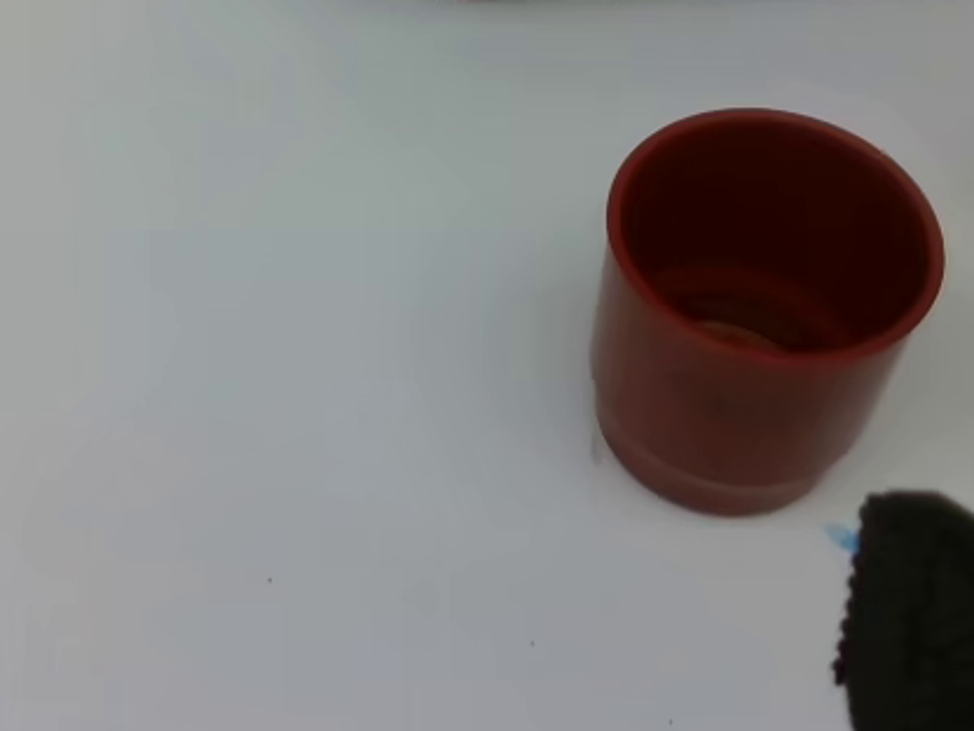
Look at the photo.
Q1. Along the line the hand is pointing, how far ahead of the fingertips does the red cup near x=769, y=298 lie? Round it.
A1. About 11 inches

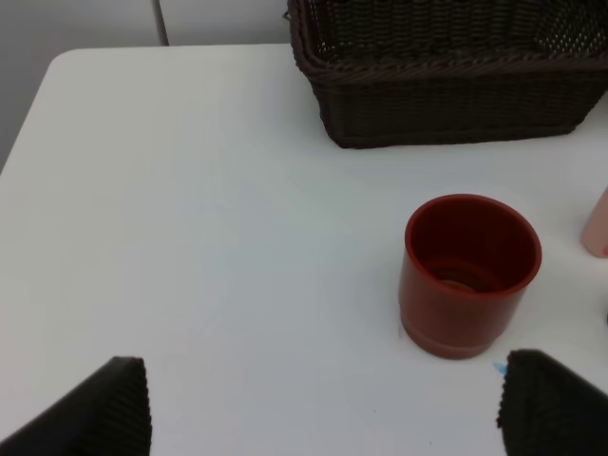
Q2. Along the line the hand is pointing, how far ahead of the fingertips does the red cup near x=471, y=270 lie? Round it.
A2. About 11 inches

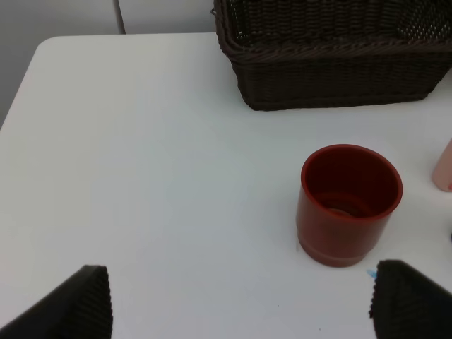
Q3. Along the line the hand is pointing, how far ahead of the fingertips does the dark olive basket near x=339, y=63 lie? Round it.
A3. About 16 inches

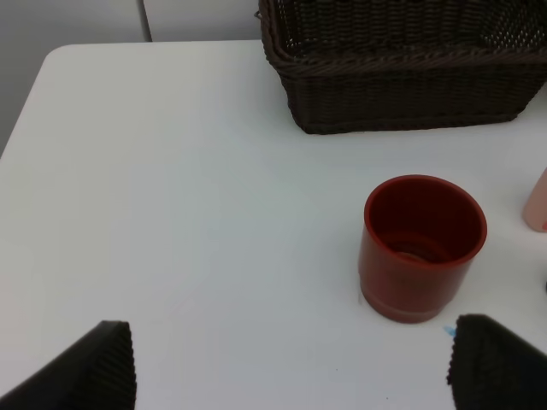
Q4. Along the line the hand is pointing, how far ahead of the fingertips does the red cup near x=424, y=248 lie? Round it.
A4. About 11 inches

